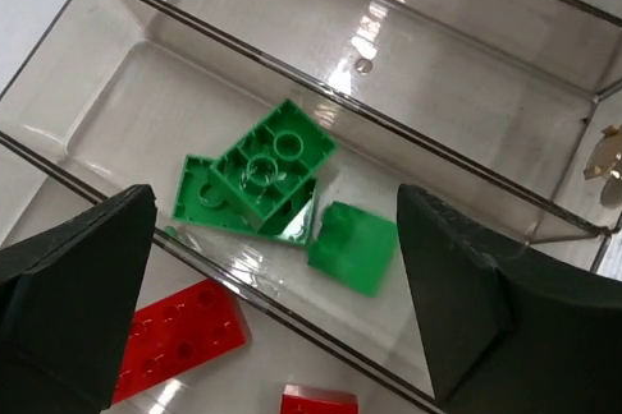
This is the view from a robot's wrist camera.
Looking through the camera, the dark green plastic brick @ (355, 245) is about 23 centimeters away.
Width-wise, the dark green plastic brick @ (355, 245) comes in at 3 centimeters.
